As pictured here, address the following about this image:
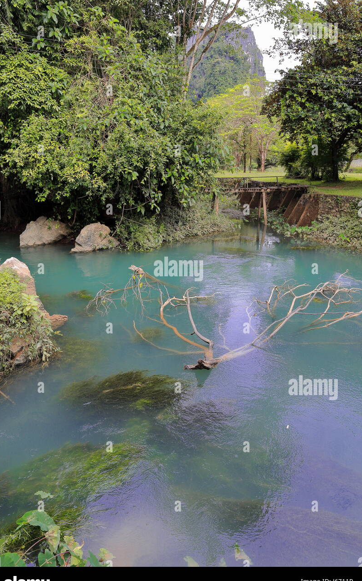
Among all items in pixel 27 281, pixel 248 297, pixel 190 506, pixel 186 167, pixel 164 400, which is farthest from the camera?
pixel 186 167

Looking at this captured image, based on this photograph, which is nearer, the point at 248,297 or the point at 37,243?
the point at 248,297

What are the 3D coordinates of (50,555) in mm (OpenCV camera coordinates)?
(-1129, 2291, 3569)

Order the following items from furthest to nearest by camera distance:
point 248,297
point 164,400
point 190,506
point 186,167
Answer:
point 186,167 → point 248,297 → point 164,400 → point 190,506

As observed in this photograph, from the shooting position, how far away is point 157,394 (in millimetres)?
6881

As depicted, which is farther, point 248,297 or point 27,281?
point 248,297

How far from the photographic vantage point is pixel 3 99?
13.9 meters

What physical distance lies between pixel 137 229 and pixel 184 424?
11.7 m

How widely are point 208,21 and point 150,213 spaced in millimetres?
9576

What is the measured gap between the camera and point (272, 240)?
62.6 ft

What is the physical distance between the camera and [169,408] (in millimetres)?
6503

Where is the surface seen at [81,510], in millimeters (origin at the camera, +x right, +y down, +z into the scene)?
(-1108, 2447, 4599)

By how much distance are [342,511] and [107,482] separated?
8.98ft

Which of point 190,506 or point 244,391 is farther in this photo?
point 244,391

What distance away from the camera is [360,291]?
38.1 ft

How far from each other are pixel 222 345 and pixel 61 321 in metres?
3.74

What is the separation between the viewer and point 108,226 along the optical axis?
698 inches

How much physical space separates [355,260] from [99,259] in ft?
31.1

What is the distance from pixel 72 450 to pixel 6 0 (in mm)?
14800

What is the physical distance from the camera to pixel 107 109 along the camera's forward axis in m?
14.7

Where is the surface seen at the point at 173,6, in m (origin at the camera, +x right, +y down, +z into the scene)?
(-0.34, -13.19, 19.23)

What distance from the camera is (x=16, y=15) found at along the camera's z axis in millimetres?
14278

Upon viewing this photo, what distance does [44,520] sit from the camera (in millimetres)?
3906
